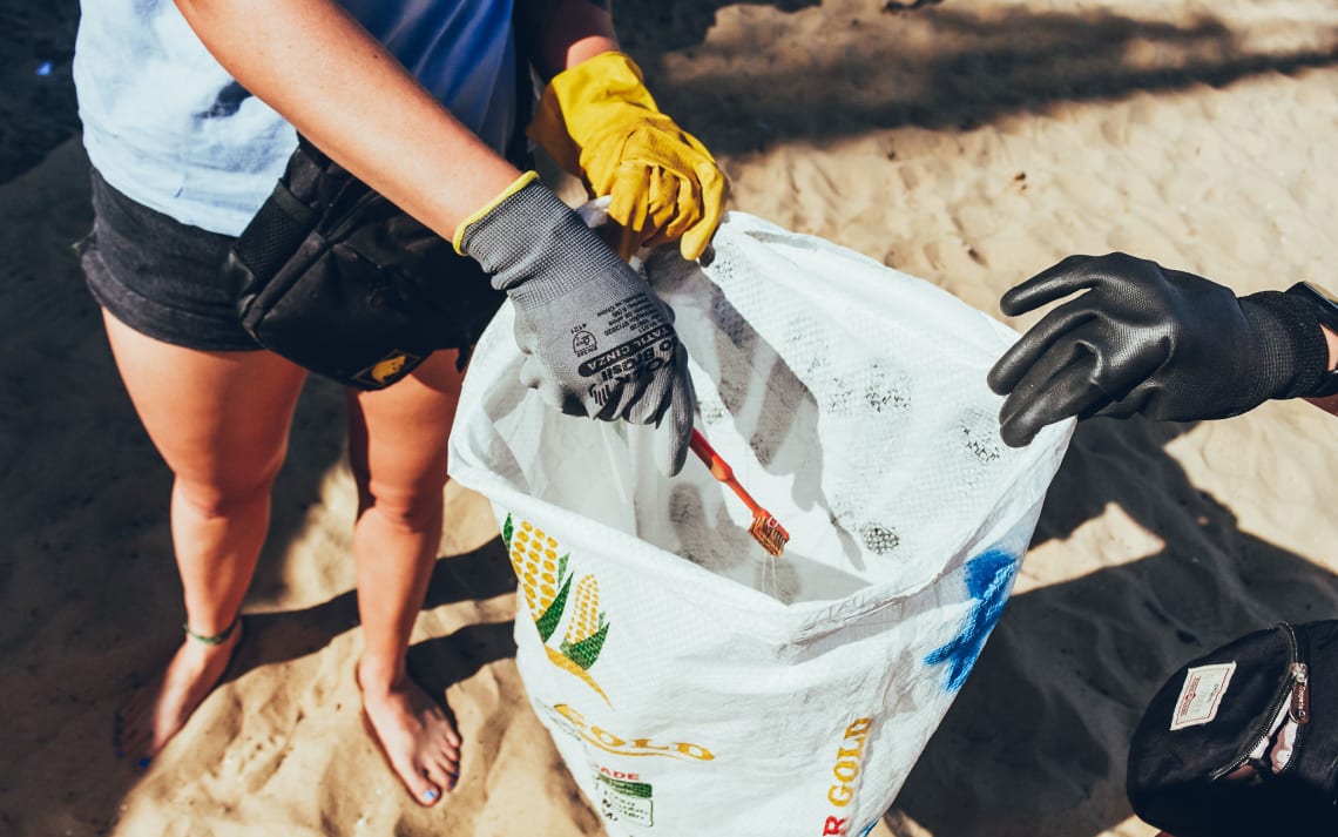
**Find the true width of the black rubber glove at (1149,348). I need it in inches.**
4.0 in.

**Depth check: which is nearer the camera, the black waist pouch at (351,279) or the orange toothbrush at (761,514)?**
The black waist pouch.

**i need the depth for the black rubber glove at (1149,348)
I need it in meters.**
0.849 m.

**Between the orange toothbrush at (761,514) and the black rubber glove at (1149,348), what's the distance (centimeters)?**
31.6 cm.

